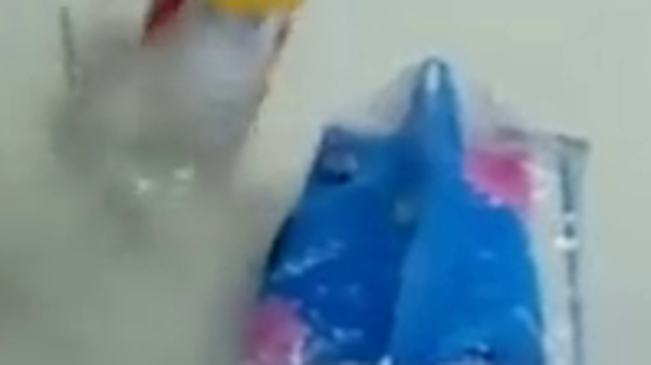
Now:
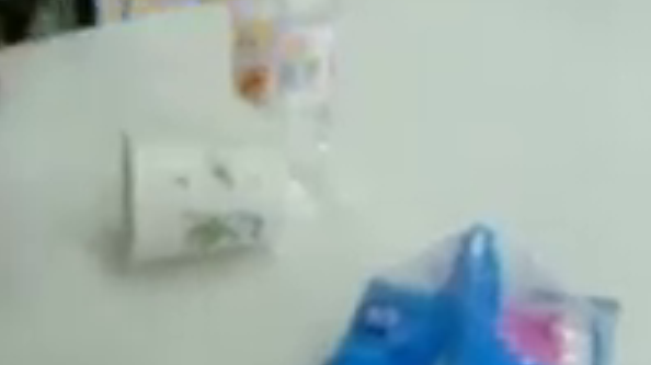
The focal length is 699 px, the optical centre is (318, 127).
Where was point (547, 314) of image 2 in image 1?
[513, 152]
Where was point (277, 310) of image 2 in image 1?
[233, 171]
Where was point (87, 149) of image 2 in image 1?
[28, 33]
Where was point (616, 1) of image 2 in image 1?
out of view
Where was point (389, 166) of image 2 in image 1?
[338, 20]
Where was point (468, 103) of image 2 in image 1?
out of view
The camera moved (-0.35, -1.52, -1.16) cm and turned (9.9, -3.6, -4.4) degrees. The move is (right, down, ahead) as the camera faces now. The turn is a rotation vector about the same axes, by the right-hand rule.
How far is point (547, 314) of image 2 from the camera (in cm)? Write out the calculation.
In image 1: (513, 152)
Lens distortion: too large to triangulate
Depth by eye ≈ 27.5 cm
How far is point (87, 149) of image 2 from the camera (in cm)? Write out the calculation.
In image 1: (28, 33)
Lens distortion: too large to triangulate
Depth by eye ≈ 46.9 cm
